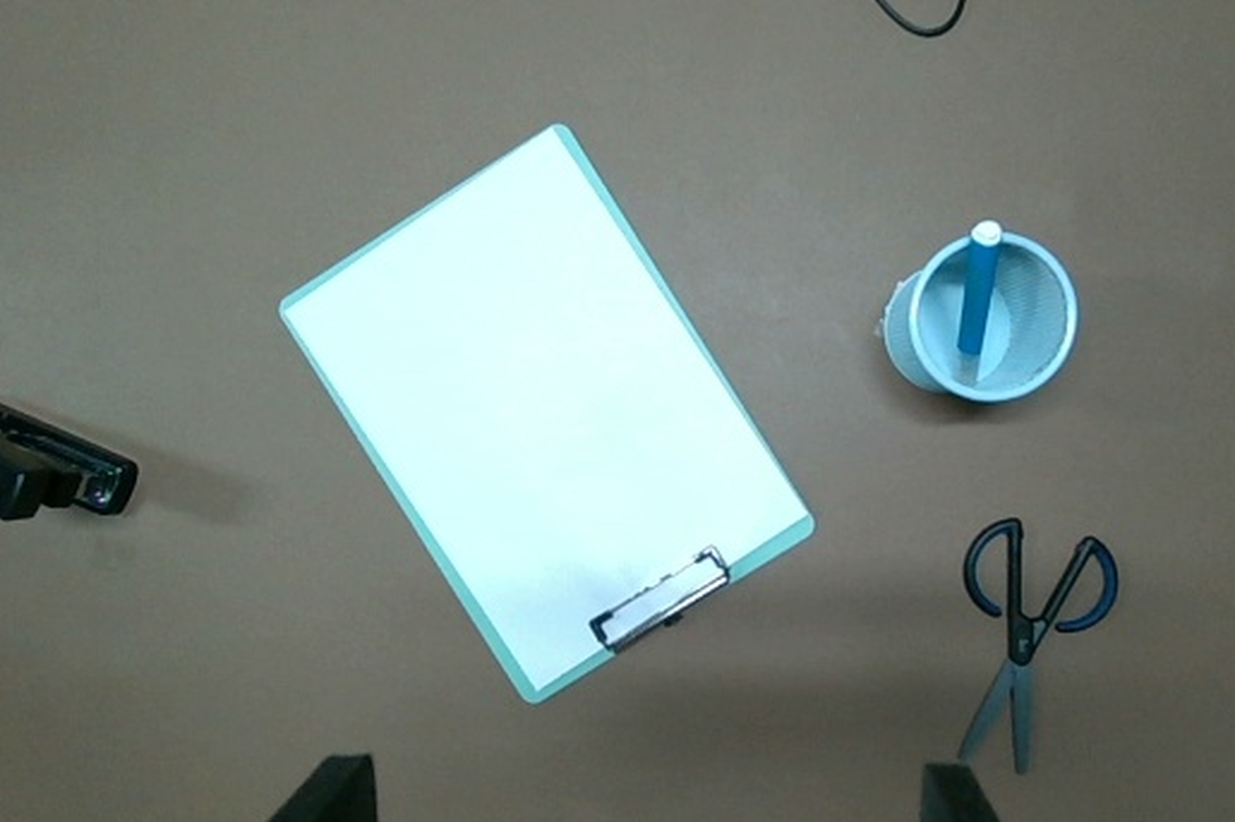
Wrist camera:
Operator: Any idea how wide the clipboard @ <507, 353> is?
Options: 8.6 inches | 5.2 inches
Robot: 8.6 inches
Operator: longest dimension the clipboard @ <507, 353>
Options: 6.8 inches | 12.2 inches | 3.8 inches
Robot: 12.2 inches
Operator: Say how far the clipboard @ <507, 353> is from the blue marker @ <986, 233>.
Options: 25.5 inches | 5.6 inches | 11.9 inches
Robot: 11.9 inches
